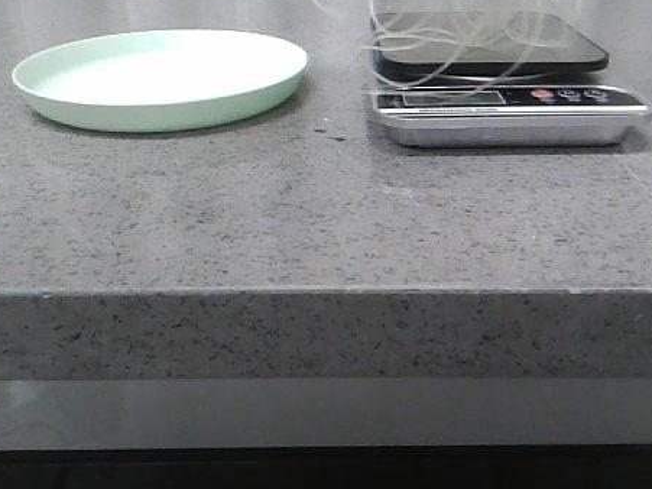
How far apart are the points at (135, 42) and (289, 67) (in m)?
0.126
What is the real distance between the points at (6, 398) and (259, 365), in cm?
11.3
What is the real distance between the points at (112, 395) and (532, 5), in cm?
77.9
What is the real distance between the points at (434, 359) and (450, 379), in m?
0.033
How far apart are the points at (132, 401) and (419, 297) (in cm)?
13.2
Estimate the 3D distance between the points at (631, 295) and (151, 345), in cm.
17.7
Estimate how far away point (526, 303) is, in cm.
25.9
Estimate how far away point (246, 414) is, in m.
0.300
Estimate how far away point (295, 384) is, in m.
0.295
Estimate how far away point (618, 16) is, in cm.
93.0
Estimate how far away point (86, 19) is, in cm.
89.0
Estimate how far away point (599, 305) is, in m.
0.260
